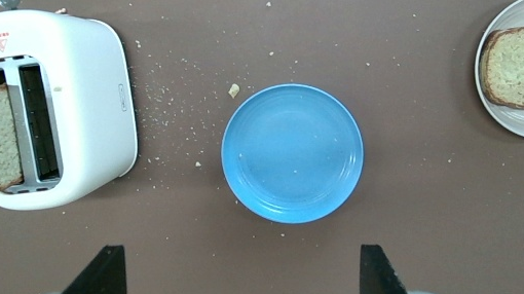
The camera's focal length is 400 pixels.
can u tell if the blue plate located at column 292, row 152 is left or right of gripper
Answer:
Right.
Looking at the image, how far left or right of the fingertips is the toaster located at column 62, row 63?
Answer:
Left: 21.2 centimeters.
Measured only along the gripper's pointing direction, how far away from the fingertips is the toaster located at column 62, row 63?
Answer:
26.7 centimeters.
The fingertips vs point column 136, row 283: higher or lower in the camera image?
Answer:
Higher.
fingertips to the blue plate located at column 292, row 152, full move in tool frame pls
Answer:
Right: 4.2 centimeters, down: 4.5 centimeters, forward: 40.6 centimeters.
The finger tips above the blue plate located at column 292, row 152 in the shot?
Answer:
No.
